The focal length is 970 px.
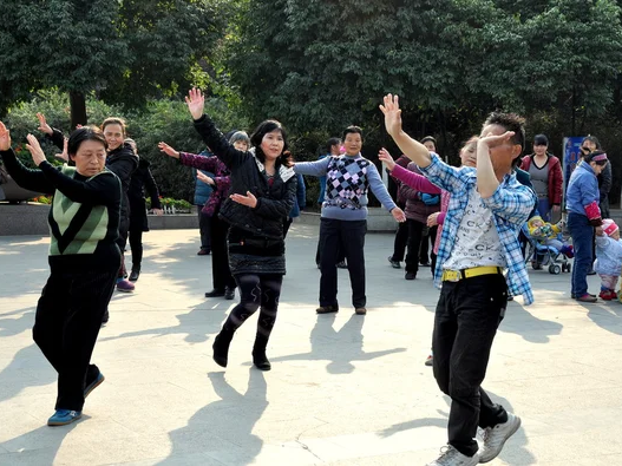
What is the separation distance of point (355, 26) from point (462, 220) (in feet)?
52.7

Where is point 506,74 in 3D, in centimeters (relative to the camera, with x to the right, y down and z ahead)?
(400, -323, 1985)

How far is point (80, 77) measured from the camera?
64.1 feet

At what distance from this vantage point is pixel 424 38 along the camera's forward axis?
68.4ft

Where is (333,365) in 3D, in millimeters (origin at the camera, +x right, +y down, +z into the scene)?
(163, 960, 7058)

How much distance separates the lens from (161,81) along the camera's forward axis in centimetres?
2230

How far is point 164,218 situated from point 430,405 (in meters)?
14.6

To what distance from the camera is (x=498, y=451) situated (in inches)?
190

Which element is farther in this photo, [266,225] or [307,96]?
[307,96]

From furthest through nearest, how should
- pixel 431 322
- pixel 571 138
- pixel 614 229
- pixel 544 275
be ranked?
pixel 571 138 > pixel 544 275 > pixel 614 229 > pixel 431 322

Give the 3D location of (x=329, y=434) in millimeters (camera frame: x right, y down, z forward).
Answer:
(102, 1086, 5230)

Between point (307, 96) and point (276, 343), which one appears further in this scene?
point (307, 96)

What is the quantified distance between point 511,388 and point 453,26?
1462 centimetres

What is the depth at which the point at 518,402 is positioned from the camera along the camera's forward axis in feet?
20.0

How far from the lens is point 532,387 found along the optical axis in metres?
6.50

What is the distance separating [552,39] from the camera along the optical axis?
20225 millimetres

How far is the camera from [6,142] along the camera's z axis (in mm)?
5394

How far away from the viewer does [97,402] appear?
5.82m

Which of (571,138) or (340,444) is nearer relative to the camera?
(340,444)

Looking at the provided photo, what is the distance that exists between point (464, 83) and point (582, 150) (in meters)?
8.91

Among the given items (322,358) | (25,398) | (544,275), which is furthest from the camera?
(544,275)

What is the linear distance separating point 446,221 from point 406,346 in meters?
3.25

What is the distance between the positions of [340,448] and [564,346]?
11.9 feet
